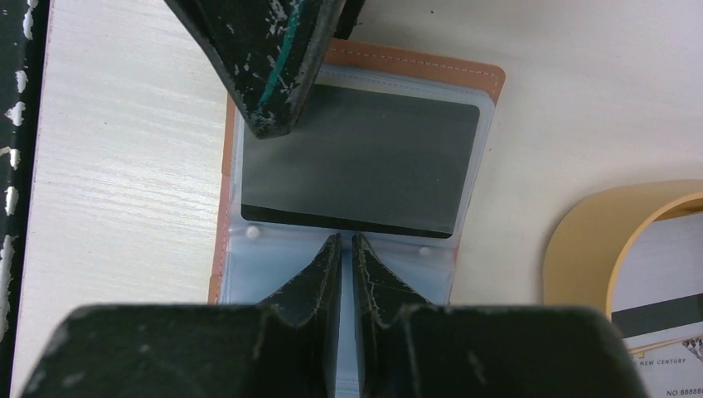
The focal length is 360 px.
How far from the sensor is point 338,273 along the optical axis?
0.099 m

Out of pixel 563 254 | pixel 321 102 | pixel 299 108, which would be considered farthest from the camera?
pixel 563 254

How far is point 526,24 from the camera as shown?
153 millimetres

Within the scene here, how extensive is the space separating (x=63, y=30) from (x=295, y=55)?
0.109 metres

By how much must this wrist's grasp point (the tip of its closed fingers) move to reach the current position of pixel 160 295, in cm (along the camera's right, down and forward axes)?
(-7.9, 2.4, 0.2)

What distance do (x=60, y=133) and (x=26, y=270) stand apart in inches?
2.29

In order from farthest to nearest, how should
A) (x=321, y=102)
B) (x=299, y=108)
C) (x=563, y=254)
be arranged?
(x=563, y=254) > (x=321, y=102) > (x=299, y=108)

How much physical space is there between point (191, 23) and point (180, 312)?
0.079 m

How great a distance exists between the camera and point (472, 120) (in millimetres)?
141

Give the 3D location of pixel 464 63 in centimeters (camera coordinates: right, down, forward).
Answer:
(4.7, -5.6, 14.5)

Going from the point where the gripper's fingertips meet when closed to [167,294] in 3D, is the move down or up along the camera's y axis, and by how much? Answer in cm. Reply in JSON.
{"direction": "down", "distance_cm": 2.3}

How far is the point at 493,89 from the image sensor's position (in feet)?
0.483

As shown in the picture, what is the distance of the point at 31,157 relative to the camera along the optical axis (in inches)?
5.49

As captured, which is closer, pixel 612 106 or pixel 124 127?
pixel 124 127

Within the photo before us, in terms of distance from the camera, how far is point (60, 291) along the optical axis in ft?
0.482

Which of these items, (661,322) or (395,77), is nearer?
(395,77)

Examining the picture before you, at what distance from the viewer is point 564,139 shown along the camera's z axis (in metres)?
0.161

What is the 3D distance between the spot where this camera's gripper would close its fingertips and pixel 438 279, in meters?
0.042

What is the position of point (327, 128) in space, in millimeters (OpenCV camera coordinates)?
(-9, -27, 135)

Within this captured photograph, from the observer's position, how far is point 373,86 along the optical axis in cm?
13.5

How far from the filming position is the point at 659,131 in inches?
6.52

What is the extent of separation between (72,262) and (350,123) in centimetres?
12.7

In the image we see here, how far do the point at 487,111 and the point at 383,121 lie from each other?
43 mm

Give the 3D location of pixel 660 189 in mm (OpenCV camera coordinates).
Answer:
(127, -4, 146)

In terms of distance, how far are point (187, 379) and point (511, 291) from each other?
16.7 cm

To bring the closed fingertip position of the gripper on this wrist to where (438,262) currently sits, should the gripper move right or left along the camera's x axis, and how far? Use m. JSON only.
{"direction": "right", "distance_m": 0.039}

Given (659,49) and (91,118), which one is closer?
(91,118)
